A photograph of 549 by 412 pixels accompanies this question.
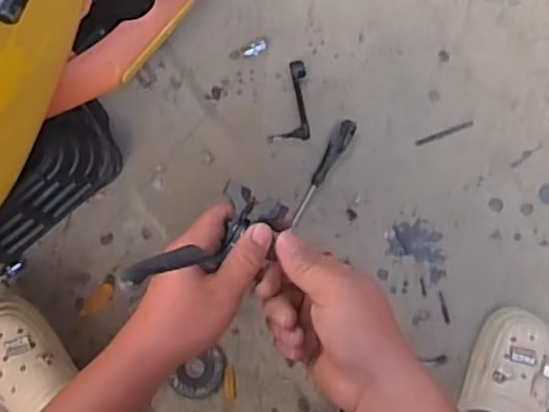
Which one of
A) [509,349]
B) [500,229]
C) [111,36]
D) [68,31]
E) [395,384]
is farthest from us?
[500,229]

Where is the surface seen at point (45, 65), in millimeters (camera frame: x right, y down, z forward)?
(-224, -138, 632)

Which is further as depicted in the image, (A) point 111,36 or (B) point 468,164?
(B) point 468,164

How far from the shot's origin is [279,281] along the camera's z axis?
478 mm

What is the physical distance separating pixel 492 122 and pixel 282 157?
33.0 centimetres

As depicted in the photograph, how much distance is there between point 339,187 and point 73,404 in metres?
0.66

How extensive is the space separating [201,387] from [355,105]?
496 mm

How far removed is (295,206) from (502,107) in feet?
1.18

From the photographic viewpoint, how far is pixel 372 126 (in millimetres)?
1048

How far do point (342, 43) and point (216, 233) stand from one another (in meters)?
0.66

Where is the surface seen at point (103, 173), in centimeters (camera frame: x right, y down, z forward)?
(-25.1, -4.8, 95.0)

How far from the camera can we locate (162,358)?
1.486 ft

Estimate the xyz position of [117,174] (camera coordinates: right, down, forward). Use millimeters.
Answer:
(-244, -48, 1005)

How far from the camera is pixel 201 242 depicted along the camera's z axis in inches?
18.92

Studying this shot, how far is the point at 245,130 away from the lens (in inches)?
41.30

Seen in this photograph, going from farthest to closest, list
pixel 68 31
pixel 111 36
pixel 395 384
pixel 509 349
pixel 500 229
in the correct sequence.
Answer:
pixel 500 229 → pixel 509 349 → pixel 111 36 → pixel 68 31 → pixel 395 384

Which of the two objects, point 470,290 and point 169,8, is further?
point 470,290

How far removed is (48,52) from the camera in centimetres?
61.4

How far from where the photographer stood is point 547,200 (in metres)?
1.04

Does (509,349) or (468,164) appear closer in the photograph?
(509,349)

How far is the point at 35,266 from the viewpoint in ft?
3.32

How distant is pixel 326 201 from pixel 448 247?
0.648 feet

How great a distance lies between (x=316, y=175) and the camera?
1027 mm
